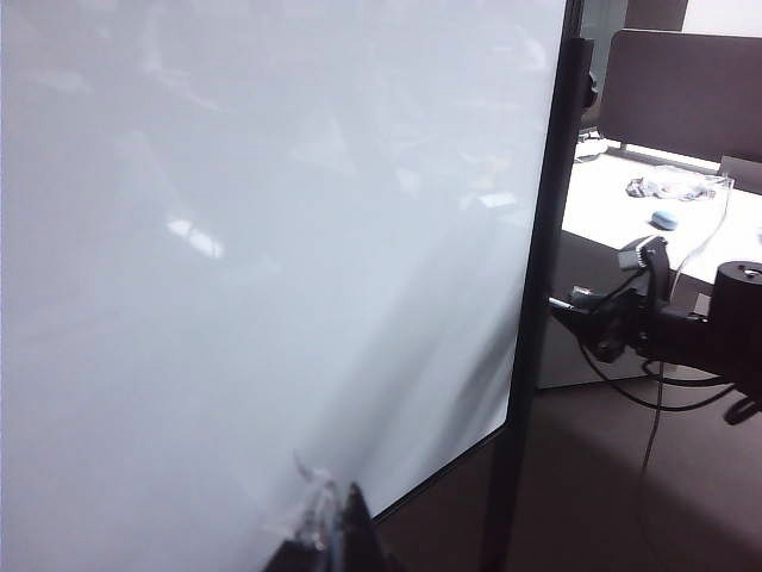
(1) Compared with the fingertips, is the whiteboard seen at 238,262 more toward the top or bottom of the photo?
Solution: top
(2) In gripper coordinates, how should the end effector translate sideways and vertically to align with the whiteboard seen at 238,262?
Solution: 4 inches left; 3 inches down
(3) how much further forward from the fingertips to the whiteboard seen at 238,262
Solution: 10 inches
